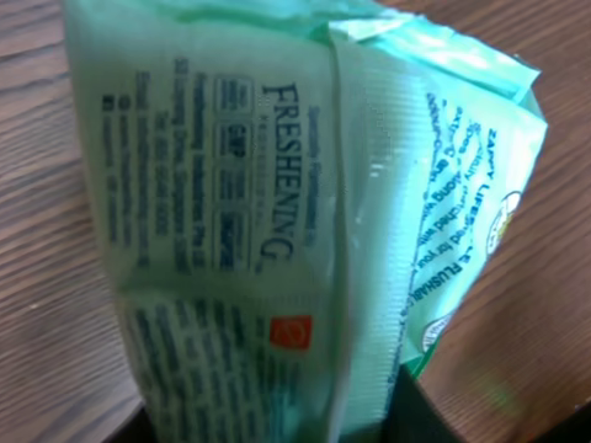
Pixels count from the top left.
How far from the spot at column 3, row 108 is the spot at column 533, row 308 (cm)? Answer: 29.2
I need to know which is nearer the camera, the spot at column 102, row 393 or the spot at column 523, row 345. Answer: spot at column 102, row 393
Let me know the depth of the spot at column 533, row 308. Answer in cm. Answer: 25.5
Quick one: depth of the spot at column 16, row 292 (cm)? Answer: 14.5
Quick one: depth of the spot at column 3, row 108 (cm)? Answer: 13.0
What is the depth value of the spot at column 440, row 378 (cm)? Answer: 24.1
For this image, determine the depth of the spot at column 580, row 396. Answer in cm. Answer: 29.8
